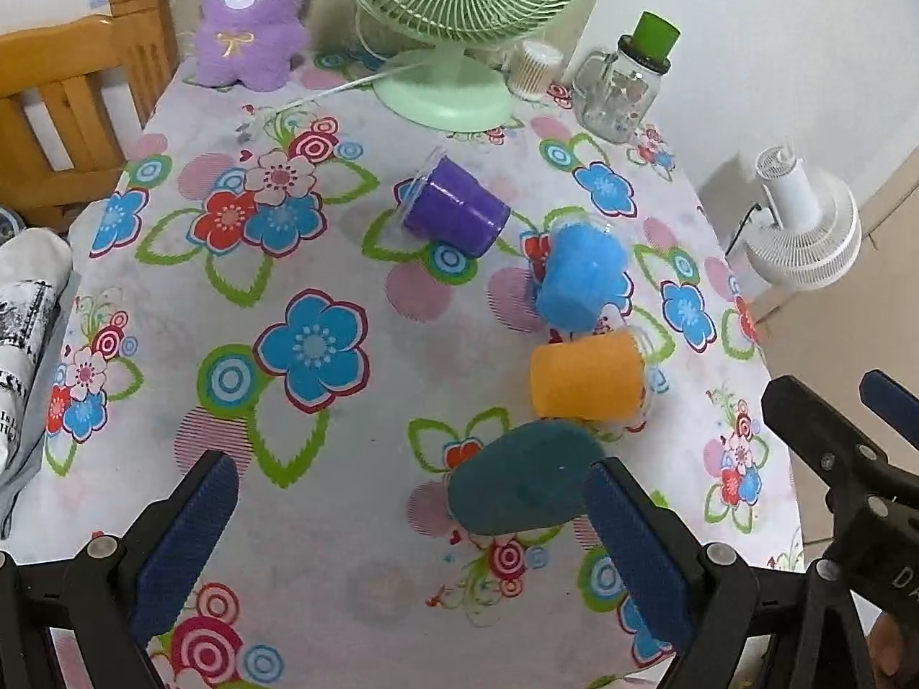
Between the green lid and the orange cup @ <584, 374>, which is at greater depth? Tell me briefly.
The green lid is further away.
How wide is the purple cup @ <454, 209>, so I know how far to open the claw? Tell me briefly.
I'd estimate 8.3 cm.
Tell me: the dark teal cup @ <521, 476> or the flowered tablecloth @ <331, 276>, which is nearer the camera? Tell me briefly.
I'd say the dark teal cup.
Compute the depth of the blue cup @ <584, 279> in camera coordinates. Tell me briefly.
Approximately 33.1 cm.
